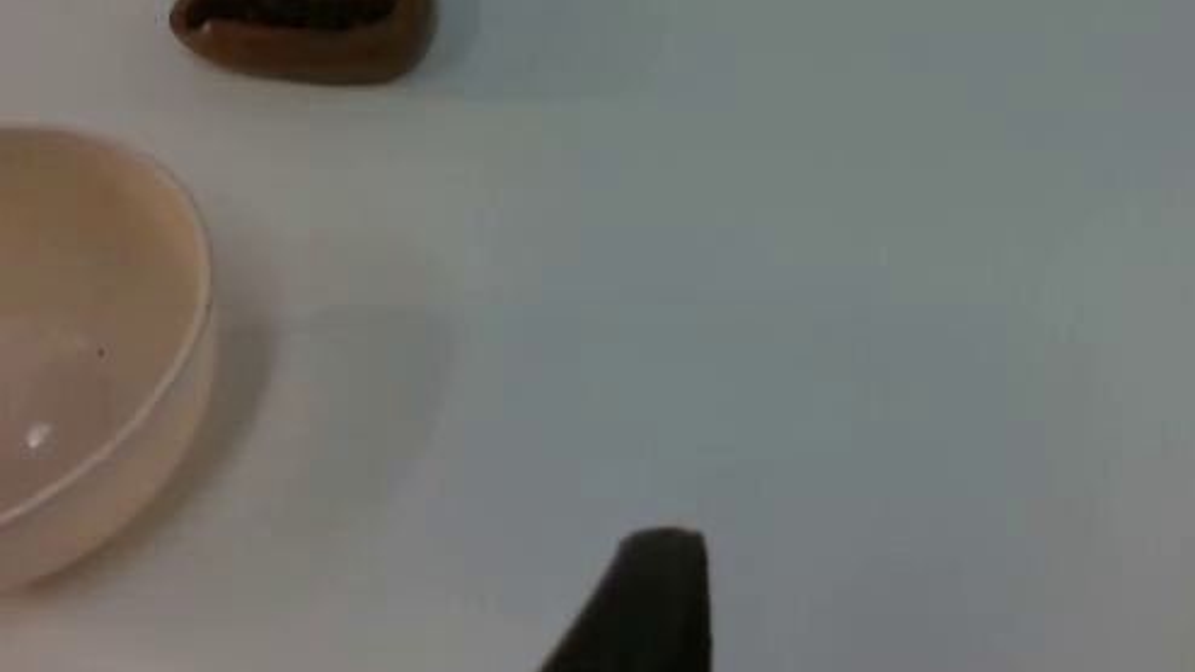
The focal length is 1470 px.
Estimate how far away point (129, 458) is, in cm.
38.4
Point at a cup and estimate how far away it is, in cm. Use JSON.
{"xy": [306, 3], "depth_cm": 55.2}
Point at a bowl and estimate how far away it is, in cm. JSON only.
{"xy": [73, 361], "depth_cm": 46.9}
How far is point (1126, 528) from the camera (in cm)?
42.1
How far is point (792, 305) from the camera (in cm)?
47.6
